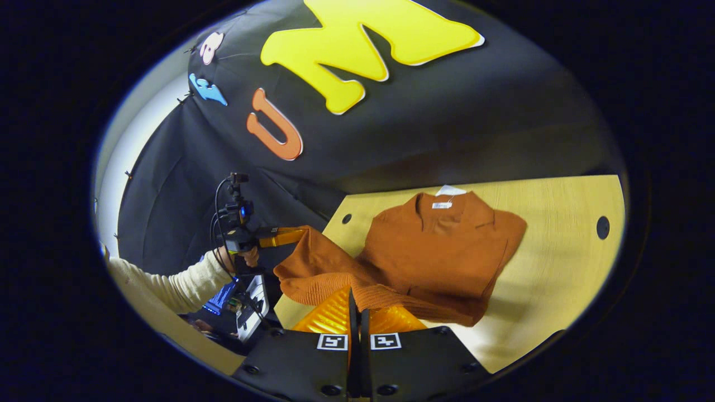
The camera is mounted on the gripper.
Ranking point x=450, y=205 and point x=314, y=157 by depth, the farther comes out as point x=314, y=157.
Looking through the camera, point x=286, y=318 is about 0.491 m away.
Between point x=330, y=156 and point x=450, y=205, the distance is 0.331 m.
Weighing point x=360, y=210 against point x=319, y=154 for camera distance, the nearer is point x=319, y=154.
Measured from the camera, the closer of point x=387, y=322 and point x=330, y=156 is point x=387, y=322.
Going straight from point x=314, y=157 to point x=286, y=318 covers 0.639 m.
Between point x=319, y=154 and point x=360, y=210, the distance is 0.289 m.
